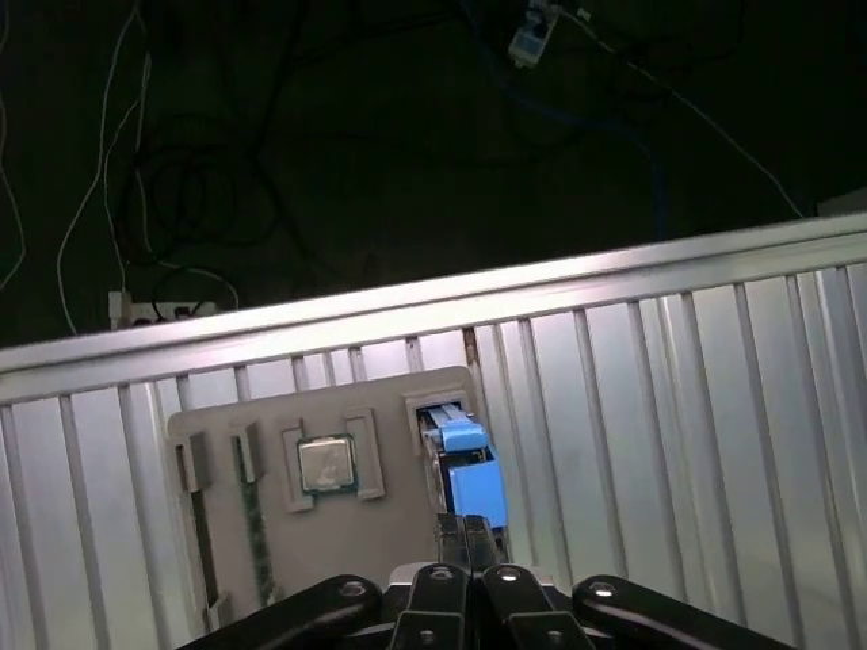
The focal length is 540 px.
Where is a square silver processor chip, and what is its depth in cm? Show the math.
Pixel: (327, 461)
Endpoints: (324, 437), (330, 491)
Apparent size = √((330 - 324)² + (491 - 437)²) = 54 px
Actual size ≈ 3.5 cm
Distance from the camera = focal length × actual size / apparent size = 540 × 3.5 / 54 = 35.0 cm
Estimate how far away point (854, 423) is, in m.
0.386
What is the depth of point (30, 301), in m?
1.179
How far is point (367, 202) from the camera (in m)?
1.202
